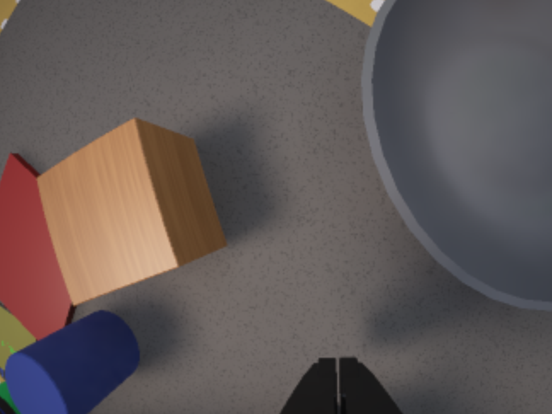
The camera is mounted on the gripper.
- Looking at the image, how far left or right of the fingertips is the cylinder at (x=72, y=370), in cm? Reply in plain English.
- Compared with the fingertips, the cylinder at (x=72, y=370) sits off to the side by 9.4 centimetres left.
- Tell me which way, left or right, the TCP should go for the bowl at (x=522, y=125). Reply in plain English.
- The side of the gripper that the bowl at (x=522, y=125) is on is the right.
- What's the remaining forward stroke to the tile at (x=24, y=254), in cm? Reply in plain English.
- Counting only the direction the gripper points, the tile at (x=24, y=254) is ahead of the jaw tips by 2.7 centimetres.
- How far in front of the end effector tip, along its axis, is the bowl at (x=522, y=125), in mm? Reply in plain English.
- To be level with the bowl at (x=522, y=125), the gripper must still advance 21 millimetres.
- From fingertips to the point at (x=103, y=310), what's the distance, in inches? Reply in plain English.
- The separation between the fingertips and the point at (x=103, y=310) measures 4.4 inches.
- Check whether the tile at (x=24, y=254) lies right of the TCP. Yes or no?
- No
